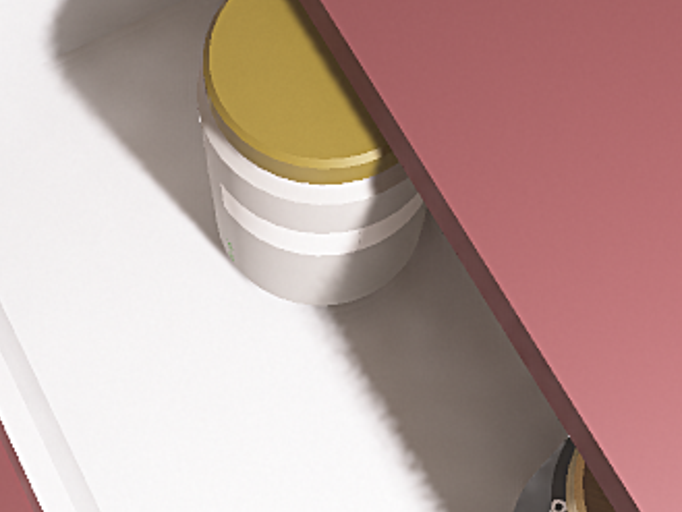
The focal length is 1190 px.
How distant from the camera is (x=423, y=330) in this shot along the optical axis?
45.3 centimetres

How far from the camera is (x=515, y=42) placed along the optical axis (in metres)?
0.342

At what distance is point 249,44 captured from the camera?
0.362 meters

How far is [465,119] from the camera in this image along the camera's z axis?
333 mm

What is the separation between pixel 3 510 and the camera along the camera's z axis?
0.306 meters

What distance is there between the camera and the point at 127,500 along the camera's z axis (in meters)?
0.424
